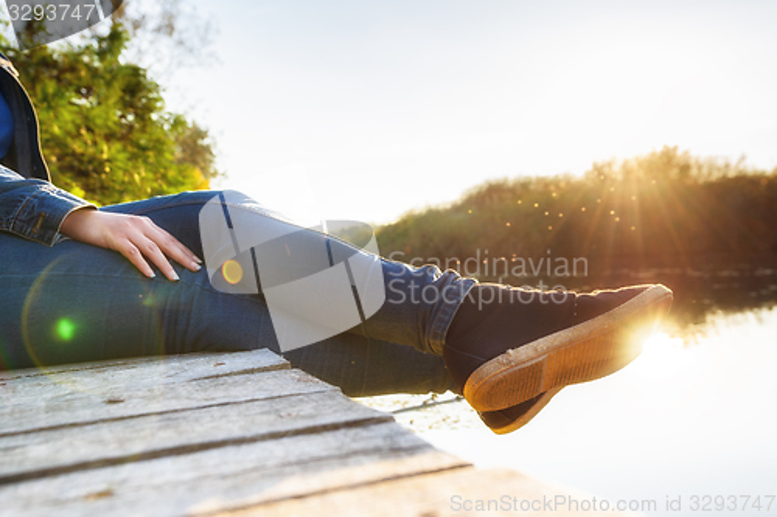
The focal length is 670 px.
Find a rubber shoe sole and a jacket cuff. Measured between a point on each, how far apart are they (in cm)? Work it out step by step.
Rubber shoe sole: pixel (567, 354), depth ≈ 78.3 cm
Jacket cuff: pixel (47, 215), depth ≈ 77.2 cm
Gap across the image ≈ 62.5 cm
Depth gap = 78.3 - 77.2 = 1.1 cm
Total distance = sqrt(gap across the image^2 + depth gap^2) = sqrt(62.5^2 + 1.1^2) = 62.5 cm
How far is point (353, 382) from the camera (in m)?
0.85
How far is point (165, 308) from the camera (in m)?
0.78
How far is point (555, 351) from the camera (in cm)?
77.3
